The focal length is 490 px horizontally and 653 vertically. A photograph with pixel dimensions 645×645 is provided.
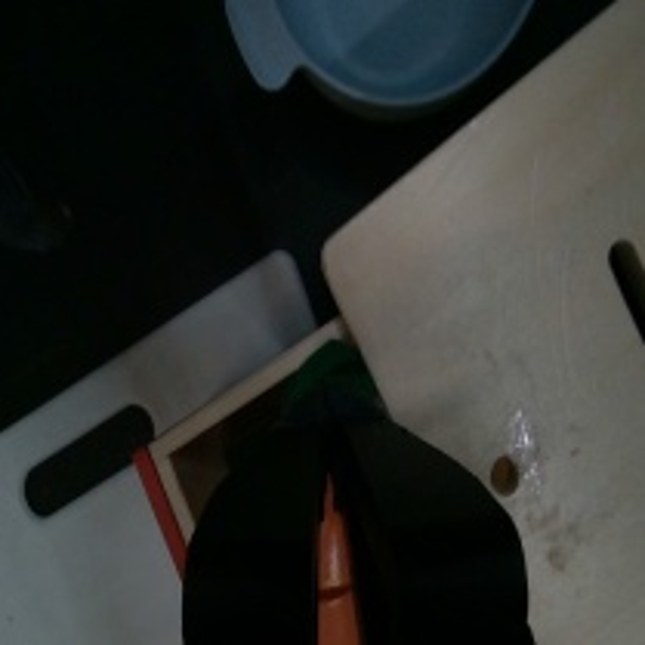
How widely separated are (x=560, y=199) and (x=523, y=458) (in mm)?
59

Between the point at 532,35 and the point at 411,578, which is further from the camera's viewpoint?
the point at 532,35

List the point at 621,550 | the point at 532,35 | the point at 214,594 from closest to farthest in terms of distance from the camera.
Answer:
1. the point at 214,594
2. the point at 621,550
3. the point at 532,35

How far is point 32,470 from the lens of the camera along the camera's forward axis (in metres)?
0.26

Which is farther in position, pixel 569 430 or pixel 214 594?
pixel 569 430

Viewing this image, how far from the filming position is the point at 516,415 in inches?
5.86

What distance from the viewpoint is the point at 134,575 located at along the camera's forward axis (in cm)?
25.4

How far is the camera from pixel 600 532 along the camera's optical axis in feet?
0.48

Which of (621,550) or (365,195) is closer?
(621,550)

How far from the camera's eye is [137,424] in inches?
10.06

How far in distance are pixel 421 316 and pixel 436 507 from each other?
0.08 meters

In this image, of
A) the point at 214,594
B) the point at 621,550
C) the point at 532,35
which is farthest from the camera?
the point at 532,35

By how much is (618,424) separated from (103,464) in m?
0.24

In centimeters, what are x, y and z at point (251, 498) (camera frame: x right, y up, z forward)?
(-1.2, -2.3, 8.3)

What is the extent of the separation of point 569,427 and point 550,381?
0.039 feet

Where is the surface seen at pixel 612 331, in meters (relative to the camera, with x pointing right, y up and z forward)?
(0.087, -0.002, 0.148)

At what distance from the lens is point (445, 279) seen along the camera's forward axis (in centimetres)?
15.0

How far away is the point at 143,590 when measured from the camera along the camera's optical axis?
0.25m

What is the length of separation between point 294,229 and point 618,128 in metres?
0.15

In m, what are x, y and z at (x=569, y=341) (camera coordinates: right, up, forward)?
(0.074, -0.004, 0.149)

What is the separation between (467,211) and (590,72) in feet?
0.15

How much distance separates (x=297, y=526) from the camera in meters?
0.08

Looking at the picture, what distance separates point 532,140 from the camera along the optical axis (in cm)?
14.9
